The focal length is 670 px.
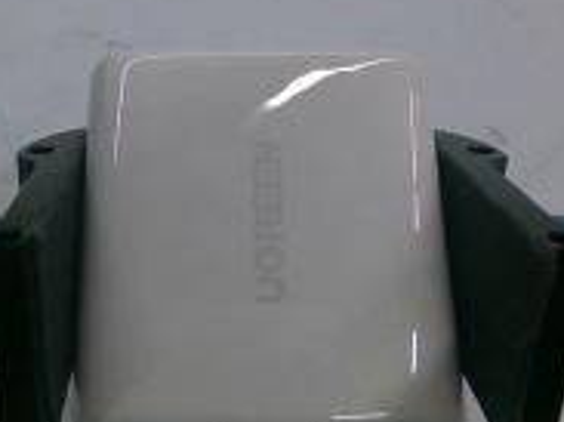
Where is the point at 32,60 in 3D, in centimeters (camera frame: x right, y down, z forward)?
(-6.7, -4.0, 17.1)

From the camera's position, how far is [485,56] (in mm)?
189

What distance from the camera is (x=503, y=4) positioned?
0.197 metres

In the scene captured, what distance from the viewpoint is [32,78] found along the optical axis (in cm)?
16.8

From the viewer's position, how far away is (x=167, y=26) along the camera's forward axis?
0.591ft

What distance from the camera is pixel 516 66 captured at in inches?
7.43

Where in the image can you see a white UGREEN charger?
(266, 247)

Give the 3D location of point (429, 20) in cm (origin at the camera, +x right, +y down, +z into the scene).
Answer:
(4.1, -5.4, 19.2)

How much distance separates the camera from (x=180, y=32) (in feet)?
0.590

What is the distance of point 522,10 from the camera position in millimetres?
197

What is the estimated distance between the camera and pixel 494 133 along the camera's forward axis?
0.179 meters
